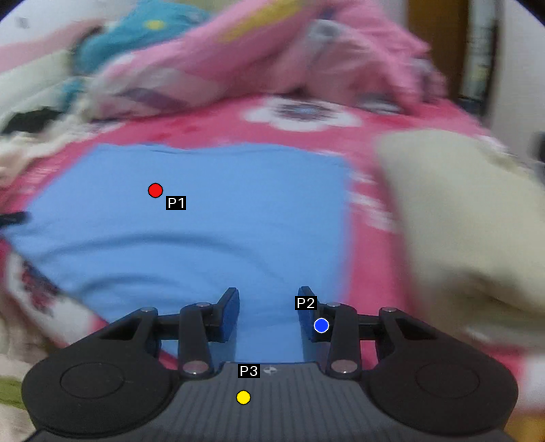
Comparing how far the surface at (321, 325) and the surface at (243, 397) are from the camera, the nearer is the surface at (243, 397).
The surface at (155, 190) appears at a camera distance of 0.27 m.
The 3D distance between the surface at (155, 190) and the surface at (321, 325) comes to 0.25 m.
